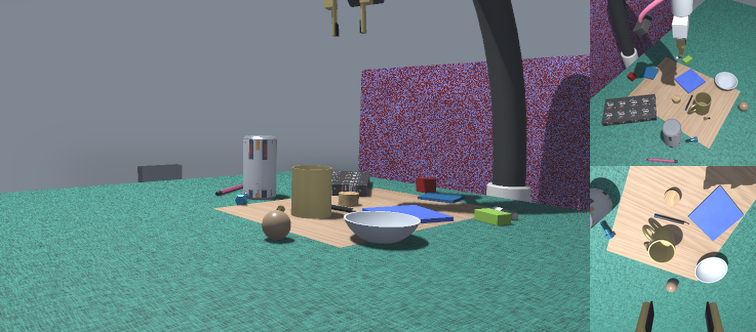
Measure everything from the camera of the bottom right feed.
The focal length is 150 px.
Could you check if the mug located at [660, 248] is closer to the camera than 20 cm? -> nope
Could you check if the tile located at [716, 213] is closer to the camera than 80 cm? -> yep
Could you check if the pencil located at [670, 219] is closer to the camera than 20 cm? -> nope
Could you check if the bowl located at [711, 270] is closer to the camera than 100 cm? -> yep
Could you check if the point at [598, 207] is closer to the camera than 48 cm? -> yep
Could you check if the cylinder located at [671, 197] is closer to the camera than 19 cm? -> nope
